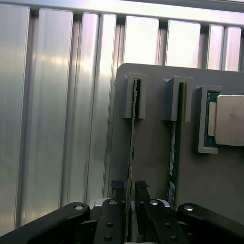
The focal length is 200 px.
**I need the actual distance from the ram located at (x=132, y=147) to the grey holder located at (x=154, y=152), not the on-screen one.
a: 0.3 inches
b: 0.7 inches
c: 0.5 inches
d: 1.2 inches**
d: 1.2 inches

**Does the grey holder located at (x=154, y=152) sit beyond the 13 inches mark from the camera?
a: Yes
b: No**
b: No

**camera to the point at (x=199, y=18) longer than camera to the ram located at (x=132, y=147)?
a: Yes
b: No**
a: Yes

